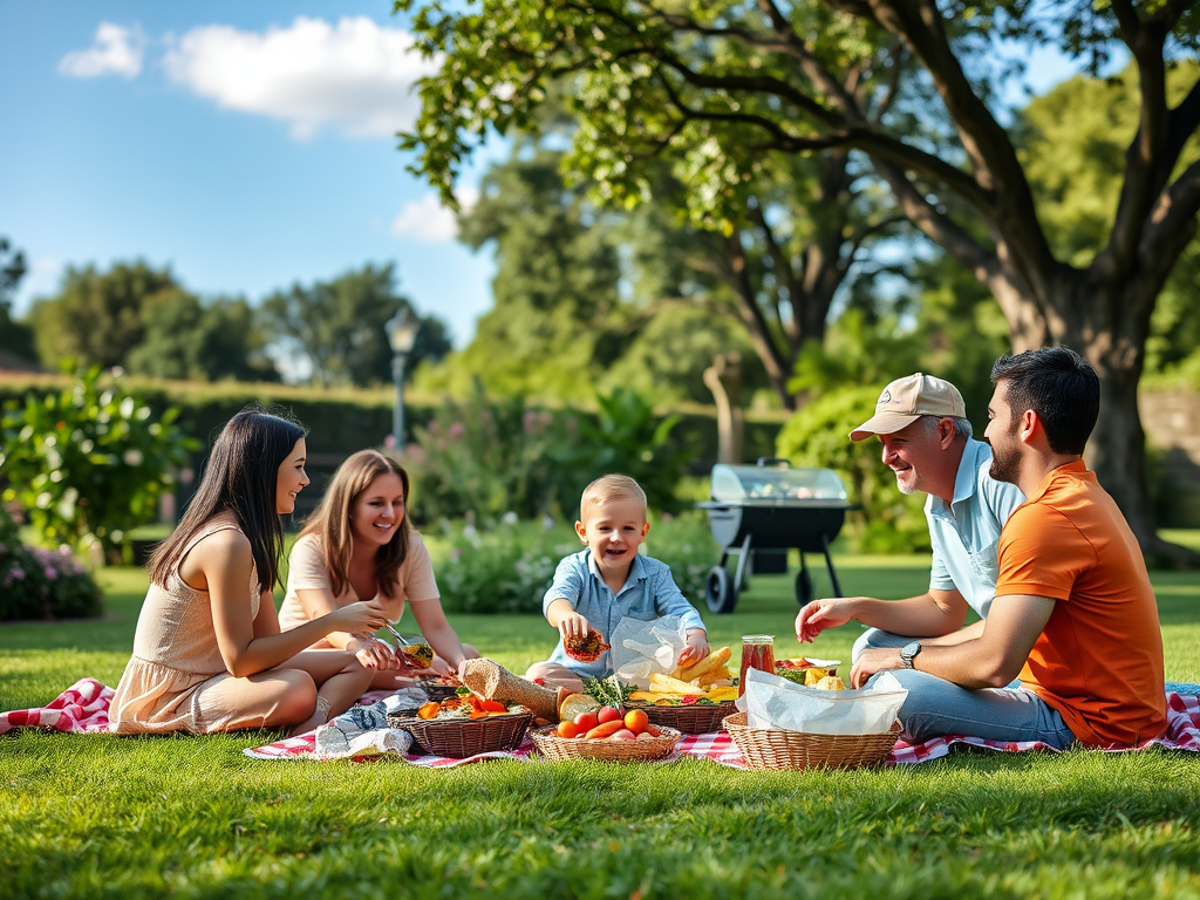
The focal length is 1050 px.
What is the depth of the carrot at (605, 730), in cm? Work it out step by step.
Edges: (584, 736), (624, 725)
Physical size ≈ 15.2 cm
Size in the image = √((624 − 584)² + (736 − 725)²) = 41 px
Depth = focal length × physical size ÷ size in the image = 1050 × 15.2 ÷ 41 = 389.3 cm
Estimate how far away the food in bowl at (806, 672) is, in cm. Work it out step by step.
Edges: (775, 673), (842, 679)
Physical size ≈ 27.8 cm
Size in the image = √((842 − 775)² + (679 − 673)²) = 67 px
Depth = focal length × physical size ÷ size in the image = 1050 × 27.8 ÷ 67 = 435.7 cm
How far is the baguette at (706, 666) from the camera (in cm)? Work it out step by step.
Edges: (681, 679), (731, 651)
Physical size ≈ 25.4 cm
Size in the image = √((731 − 681)² + (679 − 651)²) = 57 px
Depth = focal length × physical size ÷ size in the image = 1050 × 25.4 ÷ 57 = 467.9 cm
